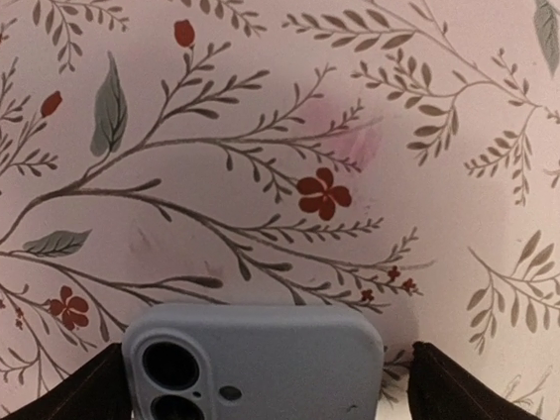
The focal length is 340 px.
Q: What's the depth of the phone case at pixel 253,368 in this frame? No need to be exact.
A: Around 3 inches.
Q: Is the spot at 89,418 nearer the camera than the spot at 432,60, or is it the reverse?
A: I'd say the spot at 89,418.
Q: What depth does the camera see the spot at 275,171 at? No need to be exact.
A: Estimated at 4 inches.
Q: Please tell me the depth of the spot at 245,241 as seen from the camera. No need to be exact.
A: Around 4 inches.
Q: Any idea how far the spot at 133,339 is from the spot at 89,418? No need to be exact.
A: The distance is about 1 inch.
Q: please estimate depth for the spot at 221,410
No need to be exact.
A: About 3 inches from the camera.
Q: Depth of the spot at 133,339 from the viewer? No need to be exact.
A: 3 inches or so.
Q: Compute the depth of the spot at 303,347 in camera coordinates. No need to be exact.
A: Close to 3 inches.
